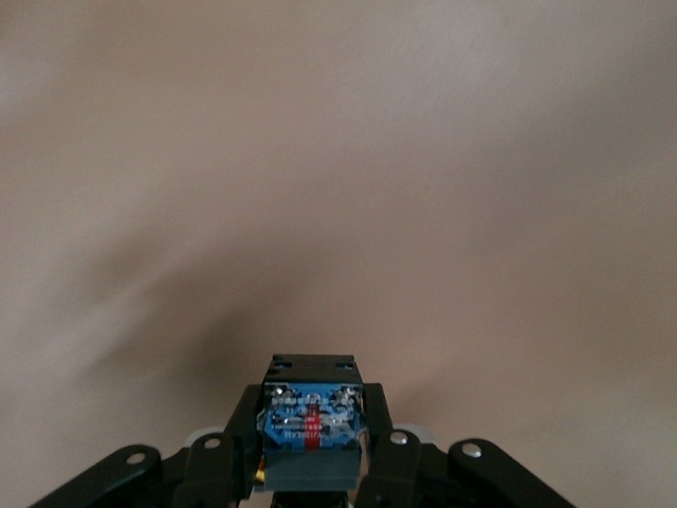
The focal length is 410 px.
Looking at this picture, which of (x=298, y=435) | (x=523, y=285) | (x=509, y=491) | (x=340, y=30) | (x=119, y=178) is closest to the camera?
(x=509, y=491)

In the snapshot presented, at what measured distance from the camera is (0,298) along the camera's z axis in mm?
441

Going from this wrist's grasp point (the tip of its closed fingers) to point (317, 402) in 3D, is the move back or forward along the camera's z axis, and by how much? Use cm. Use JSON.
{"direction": "back", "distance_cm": 2.8}

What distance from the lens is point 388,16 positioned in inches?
15.18

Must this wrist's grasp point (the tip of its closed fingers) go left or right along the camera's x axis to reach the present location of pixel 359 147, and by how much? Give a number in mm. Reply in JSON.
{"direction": "right", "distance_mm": 29}

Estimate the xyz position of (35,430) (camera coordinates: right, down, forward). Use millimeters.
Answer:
(-359, 205, 476)

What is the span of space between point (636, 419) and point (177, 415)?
54.2 cm

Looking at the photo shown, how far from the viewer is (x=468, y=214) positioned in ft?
1.40

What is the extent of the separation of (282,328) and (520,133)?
322 mm

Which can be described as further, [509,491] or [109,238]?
[109,238]

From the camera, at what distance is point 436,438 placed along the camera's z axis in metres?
0.48

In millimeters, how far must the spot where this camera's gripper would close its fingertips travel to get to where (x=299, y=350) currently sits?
300

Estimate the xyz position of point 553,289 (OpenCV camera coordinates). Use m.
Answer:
(0.233, 0.037, 0.446)

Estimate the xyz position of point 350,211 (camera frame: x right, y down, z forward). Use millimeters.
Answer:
(10, -46, 426)

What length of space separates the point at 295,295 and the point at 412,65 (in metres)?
0.26

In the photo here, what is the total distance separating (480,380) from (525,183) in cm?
22.5

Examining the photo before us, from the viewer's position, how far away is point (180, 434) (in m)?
0.48

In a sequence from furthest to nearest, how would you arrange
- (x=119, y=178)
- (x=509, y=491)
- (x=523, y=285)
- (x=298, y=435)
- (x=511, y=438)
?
1. (x=511, y=438)
2. (x=523, y=285)
3. (x=119, y=178)
4. (x=298, y=435)
5. (x=509, y=491)

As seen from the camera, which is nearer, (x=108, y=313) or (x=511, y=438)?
(x=108, y=313)

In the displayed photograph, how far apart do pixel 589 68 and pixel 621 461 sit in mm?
456

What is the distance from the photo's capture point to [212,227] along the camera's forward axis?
1.402 feet

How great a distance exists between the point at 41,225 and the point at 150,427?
254 millimetres

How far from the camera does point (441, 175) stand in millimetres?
419

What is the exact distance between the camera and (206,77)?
1.299ft

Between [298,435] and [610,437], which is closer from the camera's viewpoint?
[298,435]

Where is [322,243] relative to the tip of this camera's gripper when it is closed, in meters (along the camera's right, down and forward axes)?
(-0.009, -0.072, 0.269)

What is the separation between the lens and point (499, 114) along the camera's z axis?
0.41 m
